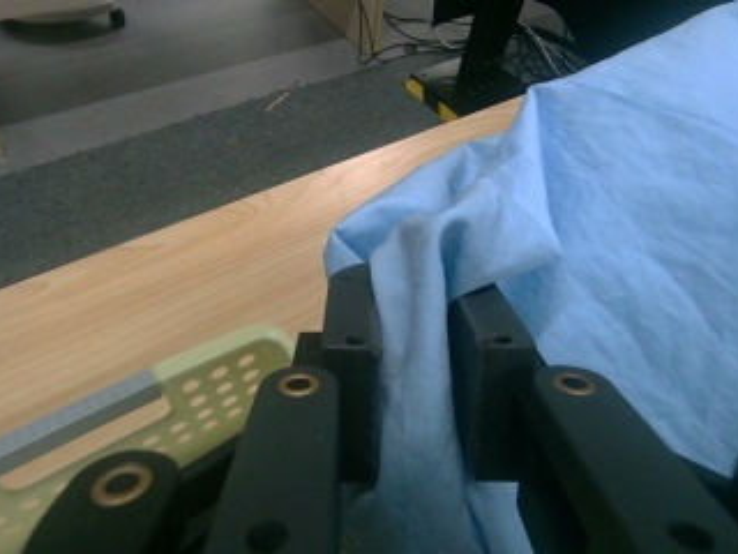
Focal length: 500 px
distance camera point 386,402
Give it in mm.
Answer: Approximately 83 mm
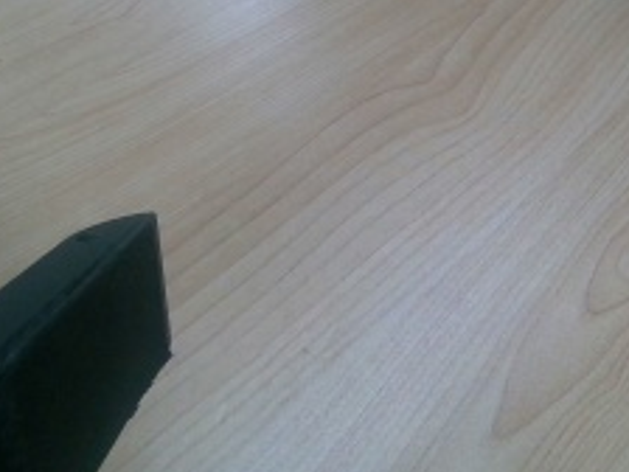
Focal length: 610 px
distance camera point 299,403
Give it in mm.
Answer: Approximately 205 mm
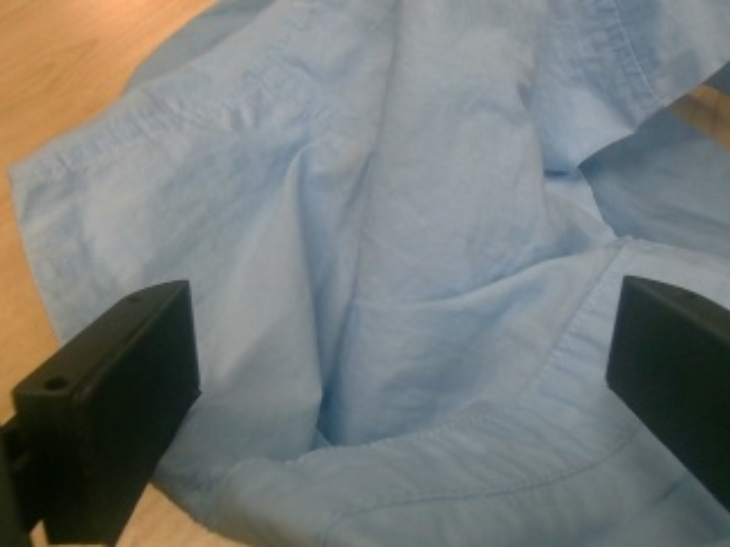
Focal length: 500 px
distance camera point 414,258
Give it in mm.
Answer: Approximately 161 mm
